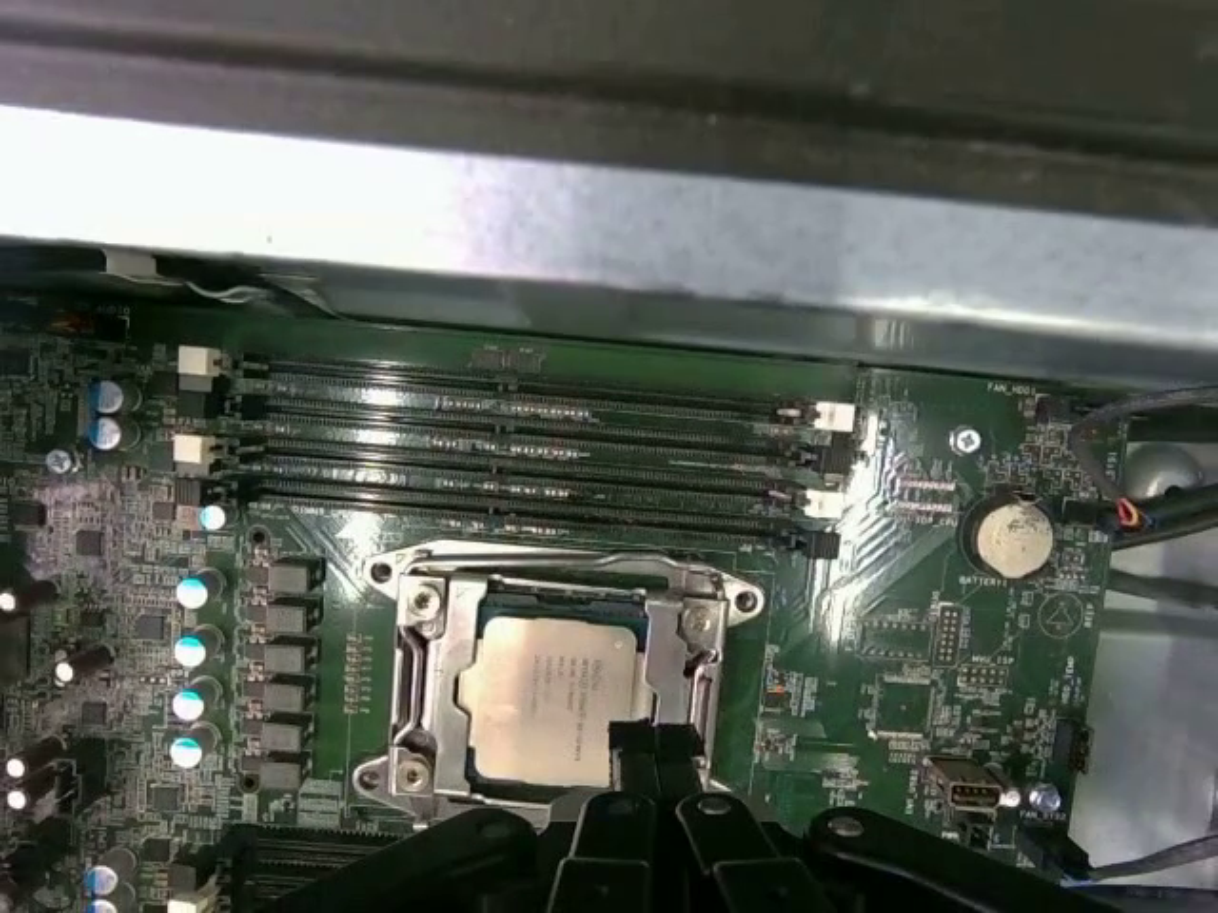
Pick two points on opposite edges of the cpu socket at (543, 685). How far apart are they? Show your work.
Physical size ≈ 8.3 cm
Opposite edges: (394, 678), (715, 695)
Size in the image = √((715 − 394)² + (695 − 678)²) = 321 px
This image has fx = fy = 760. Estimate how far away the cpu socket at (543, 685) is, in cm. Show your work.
Distance from the camera = focal length × physical size ÷ size in the image = 760 × 8.3 ÷ 321 = 19.7 cm
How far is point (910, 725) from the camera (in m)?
0.203
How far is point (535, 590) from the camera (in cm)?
19.4
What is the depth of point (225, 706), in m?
0.198
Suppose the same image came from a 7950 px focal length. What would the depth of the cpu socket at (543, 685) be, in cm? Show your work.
Distance from the camera = focal length × physical size ÷ size in the image = 7950 × 8.3 ÷ 321 = 205.6 cm
